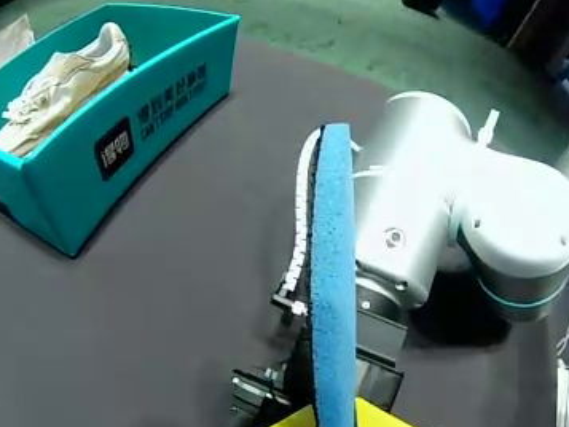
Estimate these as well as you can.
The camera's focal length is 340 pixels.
the depth at the surface at (268, 301) (cm)?
Answer: approximately 33.4 cm
the depth at the surface at (147, 314) (cm)?
Answer: approximately 30.8 cm
the depth at the surface at (478, 54) (cm)?
Answer: approximately 362.6 cm
the depth at the surface at (196, 368) (cm)?
Answer: approximately 28.2 cm
